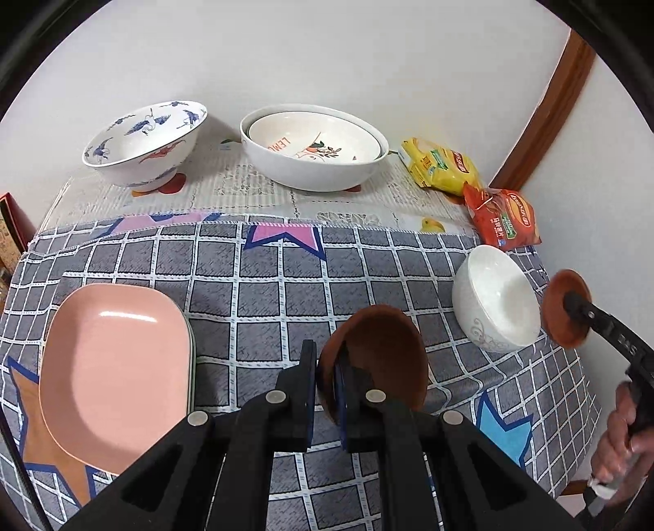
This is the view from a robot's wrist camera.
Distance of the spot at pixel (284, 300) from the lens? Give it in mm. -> approx. 218 millimeters
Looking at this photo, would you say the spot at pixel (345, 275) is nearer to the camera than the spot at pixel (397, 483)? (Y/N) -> N
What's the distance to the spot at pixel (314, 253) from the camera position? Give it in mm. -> approx. 251 millimeters
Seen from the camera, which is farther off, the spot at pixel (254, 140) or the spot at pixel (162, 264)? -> the spot at pixel (254, 140)
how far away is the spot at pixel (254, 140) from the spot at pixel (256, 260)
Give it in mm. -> approx. 176 millimeters
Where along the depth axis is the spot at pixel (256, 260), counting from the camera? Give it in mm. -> approx. 231 millimeters
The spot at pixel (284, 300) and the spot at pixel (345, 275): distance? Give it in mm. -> approx. 67 millimeters
